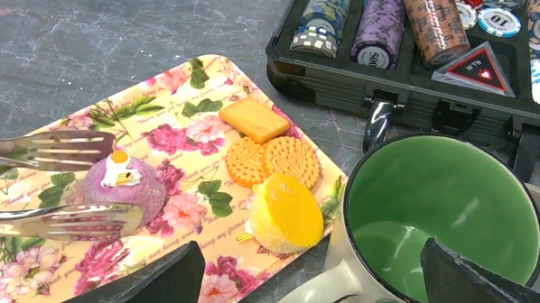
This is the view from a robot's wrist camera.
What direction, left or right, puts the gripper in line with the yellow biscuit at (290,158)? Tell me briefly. Confirmed: left.
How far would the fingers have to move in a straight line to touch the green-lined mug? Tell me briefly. 12.8 cm away.
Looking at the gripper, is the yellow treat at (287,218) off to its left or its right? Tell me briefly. Left, that's it.
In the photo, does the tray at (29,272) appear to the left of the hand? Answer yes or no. Yes.
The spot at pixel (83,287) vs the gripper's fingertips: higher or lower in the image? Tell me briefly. The spot at pixel (83,287) is lower in the image.
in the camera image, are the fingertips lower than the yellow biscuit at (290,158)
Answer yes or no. Yes.
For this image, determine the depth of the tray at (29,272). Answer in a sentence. The depth is 26.5 cm.
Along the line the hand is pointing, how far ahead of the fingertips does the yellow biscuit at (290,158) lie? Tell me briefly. The yellow biscuit at (290,158): 13.9 cm.
